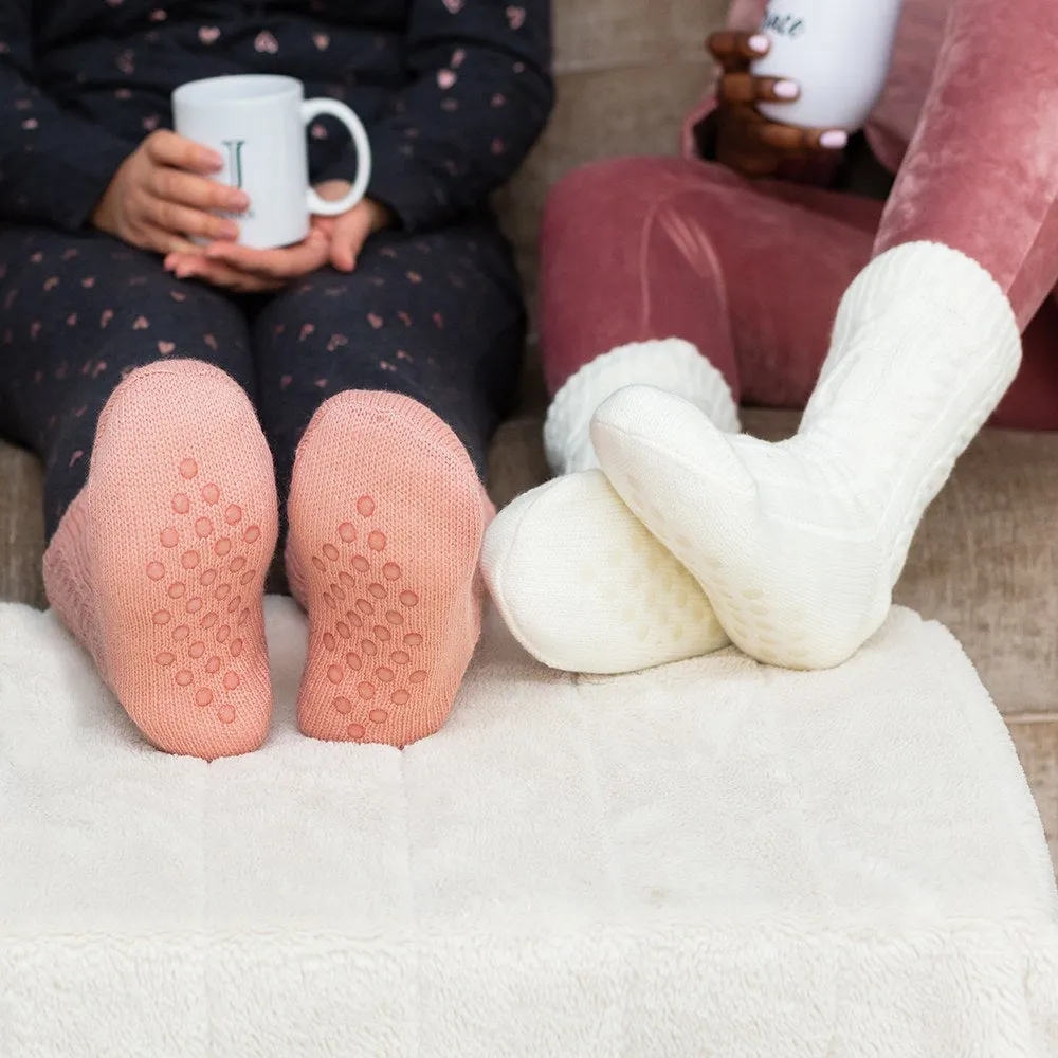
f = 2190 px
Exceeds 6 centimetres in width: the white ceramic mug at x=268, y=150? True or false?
true
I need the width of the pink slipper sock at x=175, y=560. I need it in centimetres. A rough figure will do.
12 centimetres
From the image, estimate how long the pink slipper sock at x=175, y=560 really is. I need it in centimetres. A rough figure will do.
20 centimetres
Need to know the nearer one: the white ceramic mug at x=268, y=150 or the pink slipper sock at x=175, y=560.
the pink slipper sock
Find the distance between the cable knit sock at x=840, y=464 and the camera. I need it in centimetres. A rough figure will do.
119 centimetres
